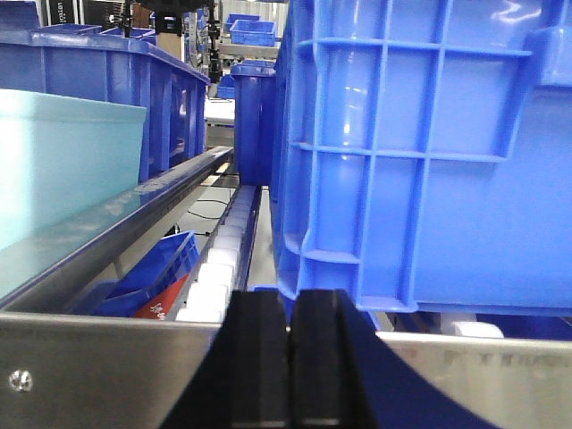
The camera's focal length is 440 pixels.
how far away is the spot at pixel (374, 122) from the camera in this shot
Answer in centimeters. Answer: 22.2 cm
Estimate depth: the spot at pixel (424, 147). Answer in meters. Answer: 0.226 m
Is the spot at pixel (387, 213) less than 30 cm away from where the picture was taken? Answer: yes
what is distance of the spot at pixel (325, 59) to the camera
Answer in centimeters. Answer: 21.9 cm
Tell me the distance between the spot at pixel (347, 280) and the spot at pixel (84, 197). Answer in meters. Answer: 0.236 m
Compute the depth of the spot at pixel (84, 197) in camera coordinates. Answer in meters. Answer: 0.367 m
